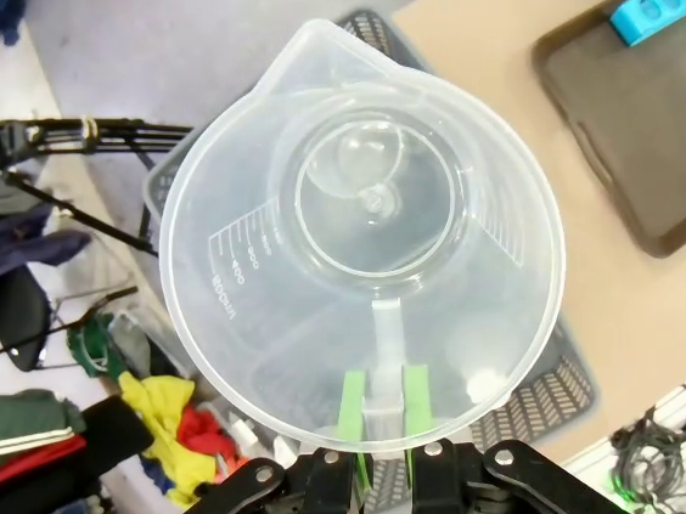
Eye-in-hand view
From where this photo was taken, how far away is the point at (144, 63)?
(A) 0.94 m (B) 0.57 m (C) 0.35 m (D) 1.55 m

D

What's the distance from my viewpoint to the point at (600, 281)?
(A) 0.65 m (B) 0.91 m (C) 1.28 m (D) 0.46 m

D

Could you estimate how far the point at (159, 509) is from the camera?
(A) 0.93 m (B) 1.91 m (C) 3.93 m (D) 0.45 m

B

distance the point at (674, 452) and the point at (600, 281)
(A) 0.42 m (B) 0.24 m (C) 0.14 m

A

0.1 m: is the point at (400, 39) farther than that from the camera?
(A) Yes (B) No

A

